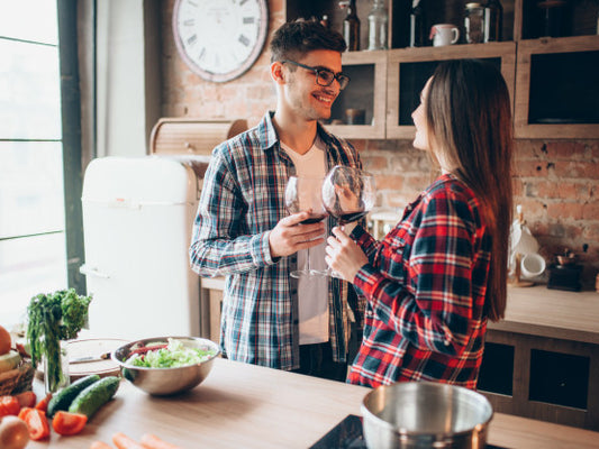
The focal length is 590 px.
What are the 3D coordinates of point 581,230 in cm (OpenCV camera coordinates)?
(133, 3, 274)

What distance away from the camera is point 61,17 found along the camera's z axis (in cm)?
354

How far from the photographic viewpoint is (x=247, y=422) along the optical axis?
1.19 metres

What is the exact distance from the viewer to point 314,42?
6.10ft

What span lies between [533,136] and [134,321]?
2.12 meters

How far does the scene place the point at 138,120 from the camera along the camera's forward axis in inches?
142

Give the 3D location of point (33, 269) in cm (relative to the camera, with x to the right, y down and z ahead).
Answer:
(-158, 27, 350)

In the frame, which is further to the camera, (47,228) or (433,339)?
(47,228)

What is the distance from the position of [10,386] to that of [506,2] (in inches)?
102

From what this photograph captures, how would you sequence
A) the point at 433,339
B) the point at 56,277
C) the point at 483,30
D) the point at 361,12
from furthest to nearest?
the point at 56,277 → the point at 361,12 → the point at 483,30 → the point at 433,339

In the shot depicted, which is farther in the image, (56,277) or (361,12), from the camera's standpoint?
(56,277)

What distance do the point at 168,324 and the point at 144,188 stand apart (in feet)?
2.28

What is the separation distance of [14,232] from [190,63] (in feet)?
4.67

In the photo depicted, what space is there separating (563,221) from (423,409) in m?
2.11

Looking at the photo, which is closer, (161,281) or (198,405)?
(198,405)

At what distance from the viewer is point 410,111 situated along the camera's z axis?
106 inches

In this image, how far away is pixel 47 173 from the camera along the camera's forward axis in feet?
11.6

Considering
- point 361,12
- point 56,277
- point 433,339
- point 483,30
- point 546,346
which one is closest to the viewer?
point 433,339

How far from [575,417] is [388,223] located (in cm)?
127

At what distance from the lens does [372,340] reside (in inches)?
52.5

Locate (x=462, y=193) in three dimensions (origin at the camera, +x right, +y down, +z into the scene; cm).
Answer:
(33, -6, 117)

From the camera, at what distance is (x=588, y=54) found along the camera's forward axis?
2.40m

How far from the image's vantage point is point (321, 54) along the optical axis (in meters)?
1.87
